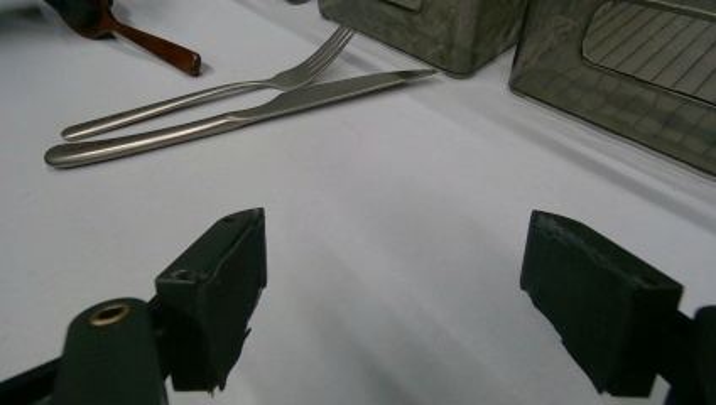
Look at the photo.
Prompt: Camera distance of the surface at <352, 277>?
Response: ~0.147 m.

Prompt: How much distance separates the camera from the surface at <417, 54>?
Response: ~0.239 m.

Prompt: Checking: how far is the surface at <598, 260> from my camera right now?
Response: ~0.073 m.

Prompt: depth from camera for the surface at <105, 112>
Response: ~0.241 m.

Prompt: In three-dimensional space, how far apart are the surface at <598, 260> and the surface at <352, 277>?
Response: ~0.092 m.

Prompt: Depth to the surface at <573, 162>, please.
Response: ~0.176 m.

